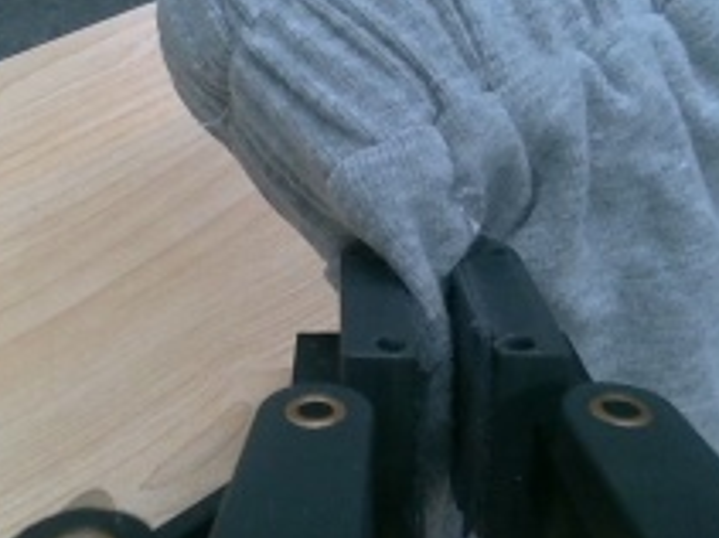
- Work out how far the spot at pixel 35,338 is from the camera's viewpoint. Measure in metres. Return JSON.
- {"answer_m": 0.224}
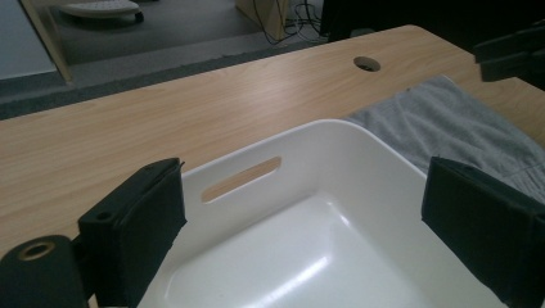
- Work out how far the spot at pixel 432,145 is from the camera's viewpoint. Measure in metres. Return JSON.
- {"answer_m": 0.310}
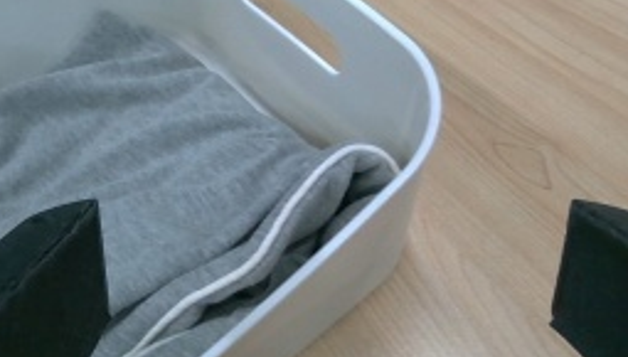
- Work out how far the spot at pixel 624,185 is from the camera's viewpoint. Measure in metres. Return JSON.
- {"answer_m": 0.230}
